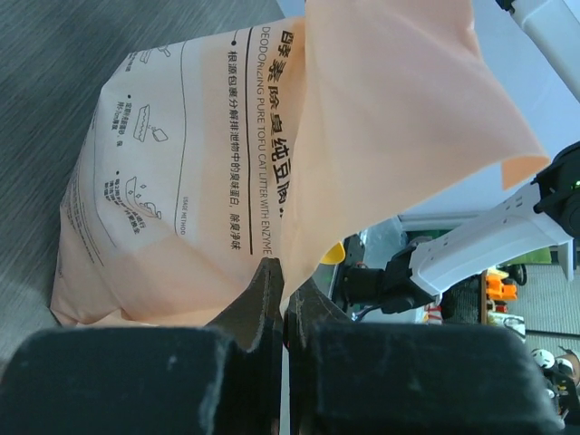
Is the closest approach of the TCP's axis to the bag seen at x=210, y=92 within 2.4cm? Reply YES or NO. NO
Along the gripper's axis, how far is the bag ahead of the jaws? In cm, please. Leave out the unit. 8.1
